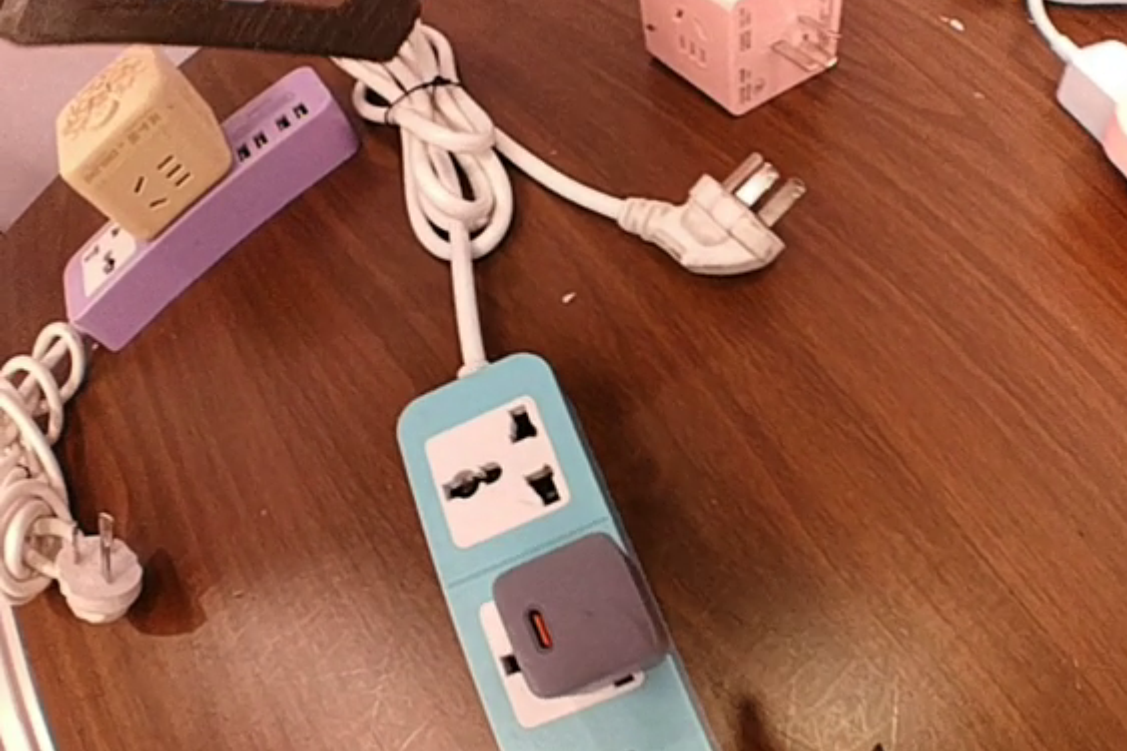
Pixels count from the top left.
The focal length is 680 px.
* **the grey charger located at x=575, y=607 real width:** 1 in
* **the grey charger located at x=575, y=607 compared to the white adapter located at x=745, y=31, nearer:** the grey charger
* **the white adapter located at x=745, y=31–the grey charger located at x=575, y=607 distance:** 8 in
